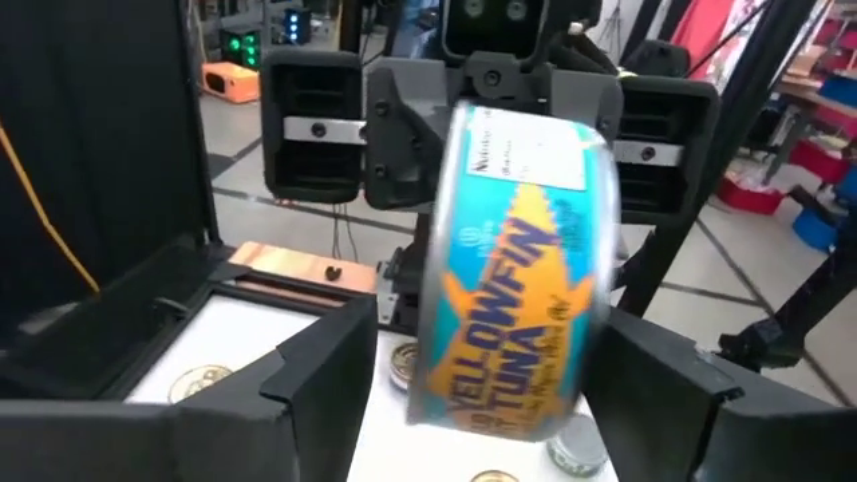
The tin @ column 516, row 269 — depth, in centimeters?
Its depth is about 7.6 centimeters.
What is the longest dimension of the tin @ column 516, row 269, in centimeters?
around 6.8 centimeters
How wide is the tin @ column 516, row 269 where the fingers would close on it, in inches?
Something like 1.3 inches.
